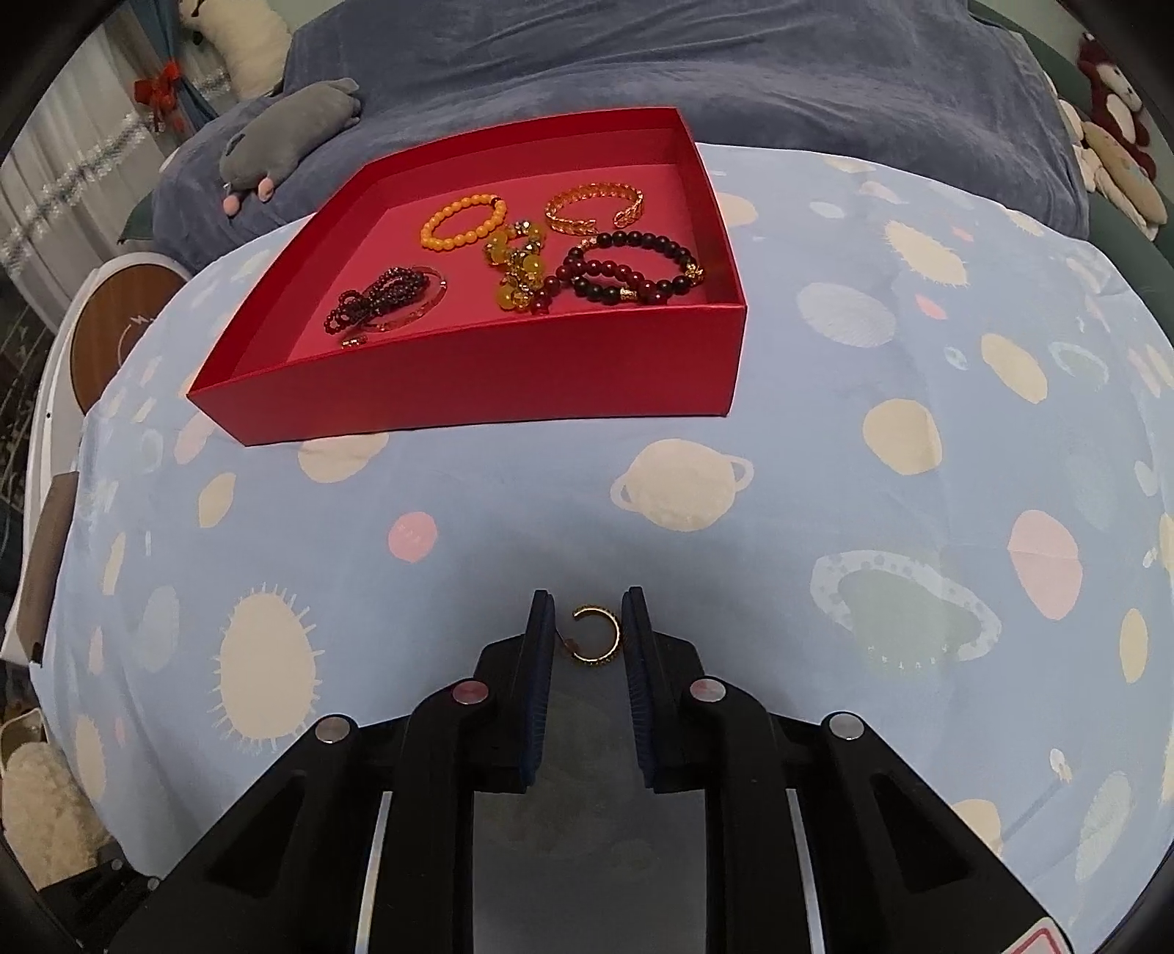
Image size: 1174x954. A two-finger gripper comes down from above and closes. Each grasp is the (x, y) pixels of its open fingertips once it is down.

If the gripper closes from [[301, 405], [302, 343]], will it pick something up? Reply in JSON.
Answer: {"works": false, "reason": "misses"}

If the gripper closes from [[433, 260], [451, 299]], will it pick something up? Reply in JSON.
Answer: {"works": false, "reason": "misses"}

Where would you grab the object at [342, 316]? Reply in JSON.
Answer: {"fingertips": [[320, 359], [424, 259]]}

